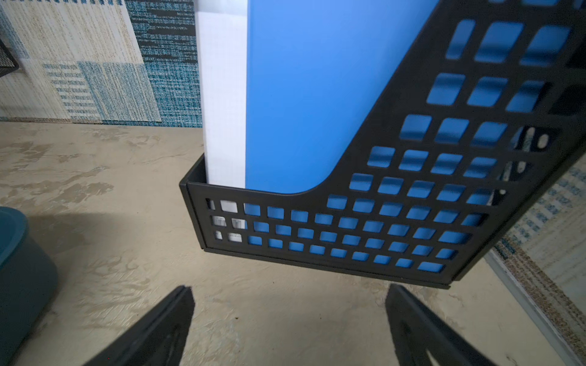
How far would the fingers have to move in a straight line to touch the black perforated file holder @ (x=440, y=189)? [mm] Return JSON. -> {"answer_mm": 123}
